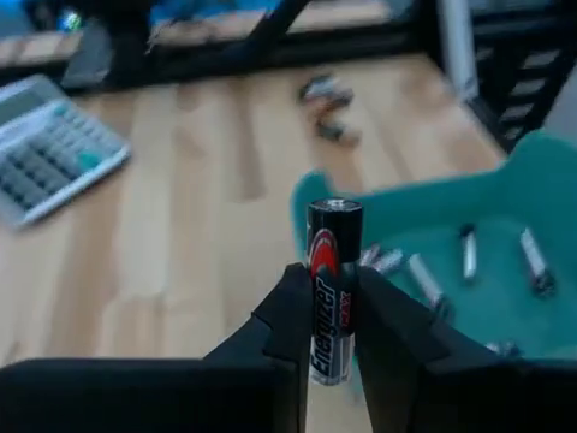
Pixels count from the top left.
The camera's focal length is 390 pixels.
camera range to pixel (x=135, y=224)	34.2 centimeters
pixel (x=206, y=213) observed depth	34.7 centimeters
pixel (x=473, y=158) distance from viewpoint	37.7 centimeters
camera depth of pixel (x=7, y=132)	39.2 centimeters
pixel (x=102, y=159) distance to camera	38.2 centimeters
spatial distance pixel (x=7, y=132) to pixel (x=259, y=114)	25.3 centimeters
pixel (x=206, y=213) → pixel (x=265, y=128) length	13.0 centimeters
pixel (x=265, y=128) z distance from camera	42.5 centimeters
